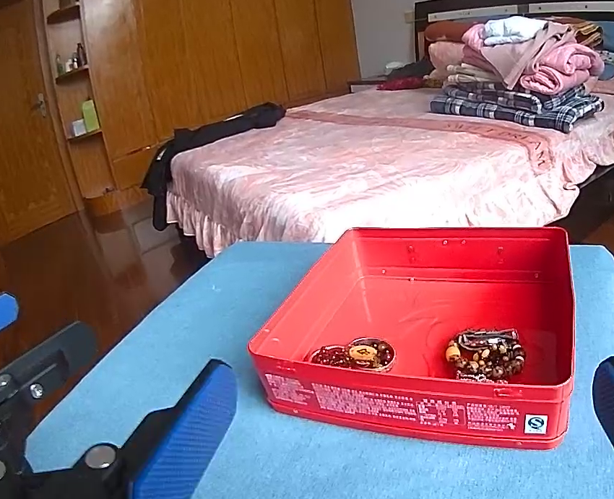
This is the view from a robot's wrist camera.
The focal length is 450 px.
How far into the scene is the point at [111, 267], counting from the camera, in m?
2.373 metres
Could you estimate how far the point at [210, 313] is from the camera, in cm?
54.8 centimetres
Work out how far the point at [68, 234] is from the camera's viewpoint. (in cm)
308.6 centimetres
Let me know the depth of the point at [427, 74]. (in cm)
255.5 centimetres
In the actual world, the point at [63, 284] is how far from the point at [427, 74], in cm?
252.2 centimetres
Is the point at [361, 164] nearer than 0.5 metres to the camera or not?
no
